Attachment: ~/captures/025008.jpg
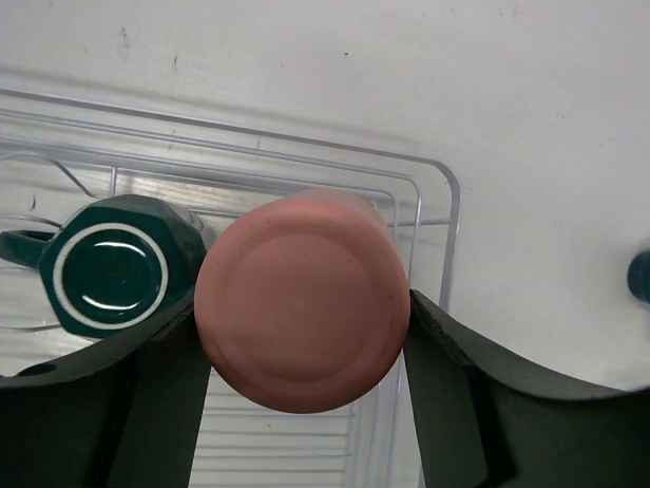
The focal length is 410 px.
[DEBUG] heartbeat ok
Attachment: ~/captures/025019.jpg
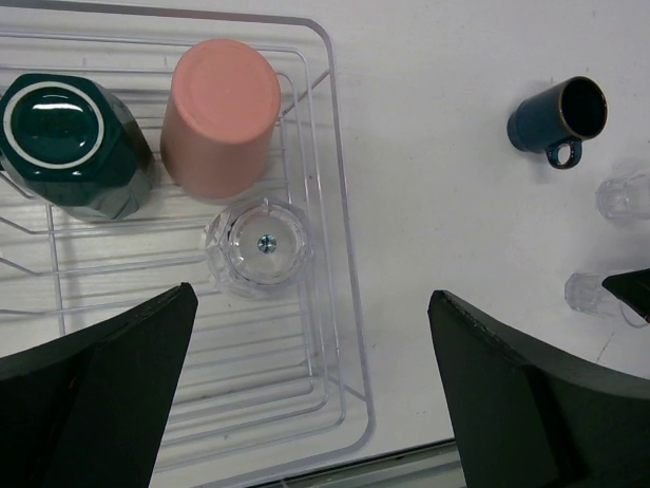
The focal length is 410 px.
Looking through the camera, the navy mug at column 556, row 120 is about 40cm away.
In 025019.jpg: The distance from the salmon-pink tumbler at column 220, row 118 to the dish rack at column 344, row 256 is 21cm.
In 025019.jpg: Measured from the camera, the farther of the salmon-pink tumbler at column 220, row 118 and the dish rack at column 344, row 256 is the dish rack.
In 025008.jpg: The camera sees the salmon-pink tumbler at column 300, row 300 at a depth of 11cm.
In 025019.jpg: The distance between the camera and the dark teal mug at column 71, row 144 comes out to 22cm.
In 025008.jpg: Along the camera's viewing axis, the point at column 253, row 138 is 32cm out.
